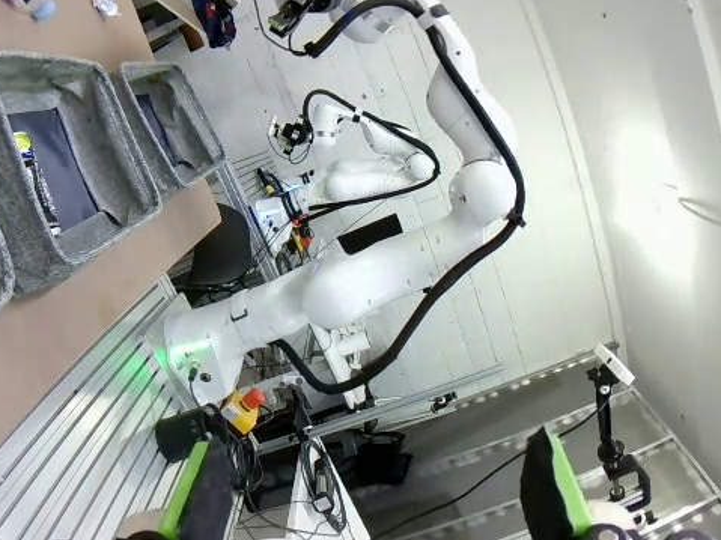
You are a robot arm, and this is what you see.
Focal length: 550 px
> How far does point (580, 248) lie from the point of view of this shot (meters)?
Its depth is about 3.848 m.
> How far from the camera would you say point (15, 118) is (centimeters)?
Estimated at 52.1 cm.
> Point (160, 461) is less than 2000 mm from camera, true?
yep
